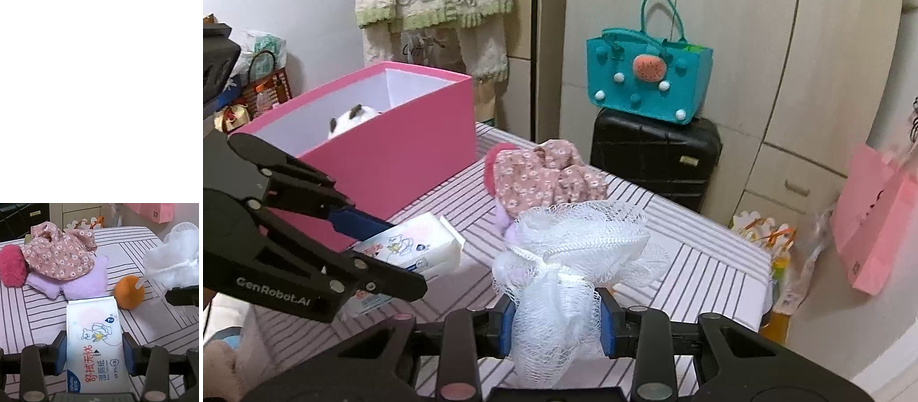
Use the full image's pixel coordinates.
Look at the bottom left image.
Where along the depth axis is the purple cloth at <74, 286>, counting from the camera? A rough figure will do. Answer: 25 cm
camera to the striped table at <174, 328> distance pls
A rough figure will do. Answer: 26 cm
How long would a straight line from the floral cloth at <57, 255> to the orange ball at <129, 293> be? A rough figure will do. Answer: 9 cm
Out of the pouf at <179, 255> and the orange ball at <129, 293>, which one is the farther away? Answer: The orange ball
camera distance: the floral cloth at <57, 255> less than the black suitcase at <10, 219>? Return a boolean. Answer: True
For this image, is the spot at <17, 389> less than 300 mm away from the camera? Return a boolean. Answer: True
